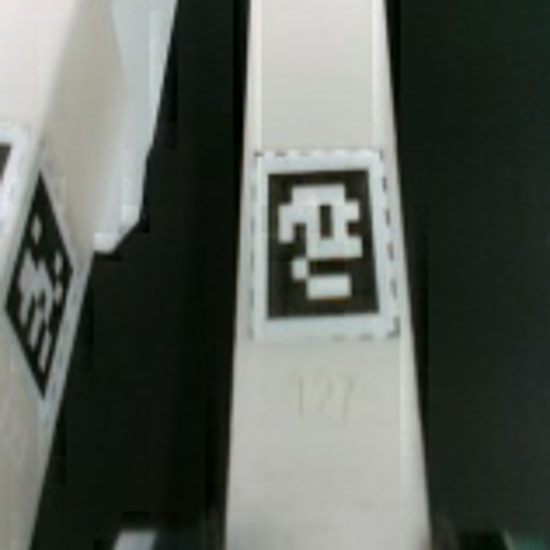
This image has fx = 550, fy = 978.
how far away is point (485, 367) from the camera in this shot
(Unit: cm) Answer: About 12.2 cm.
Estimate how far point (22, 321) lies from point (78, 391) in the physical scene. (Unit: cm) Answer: About 2.2 cm.
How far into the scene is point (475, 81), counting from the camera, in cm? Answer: About 15.5 cm.
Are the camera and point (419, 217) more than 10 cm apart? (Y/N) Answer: Y.
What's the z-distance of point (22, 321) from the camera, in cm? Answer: About 10.5 cm.
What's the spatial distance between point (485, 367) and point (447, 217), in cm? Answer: About 2.6 cm.
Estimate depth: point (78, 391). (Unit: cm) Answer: About 12.5 cm.
